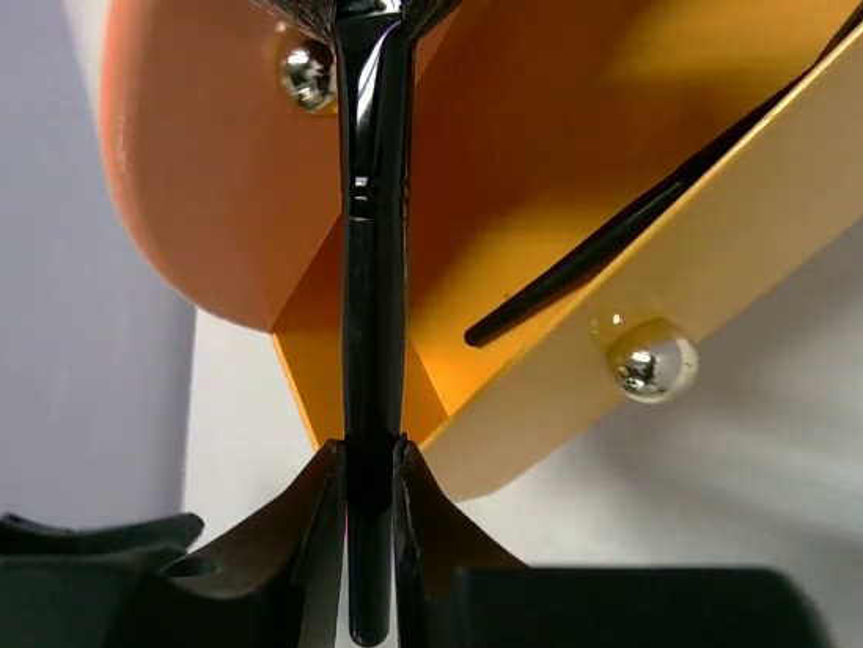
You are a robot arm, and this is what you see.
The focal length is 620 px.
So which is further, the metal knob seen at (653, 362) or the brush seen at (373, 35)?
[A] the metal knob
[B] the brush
[A] the metal knob
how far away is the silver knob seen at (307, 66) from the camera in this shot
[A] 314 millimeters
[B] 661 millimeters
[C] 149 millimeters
[C] 149 millimeters
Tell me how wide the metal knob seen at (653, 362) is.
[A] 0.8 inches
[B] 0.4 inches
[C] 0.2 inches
[A] 0.8 inches
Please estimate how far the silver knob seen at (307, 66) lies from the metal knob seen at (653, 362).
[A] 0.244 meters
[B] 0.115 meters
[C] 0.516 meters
[B] 0.115 meters
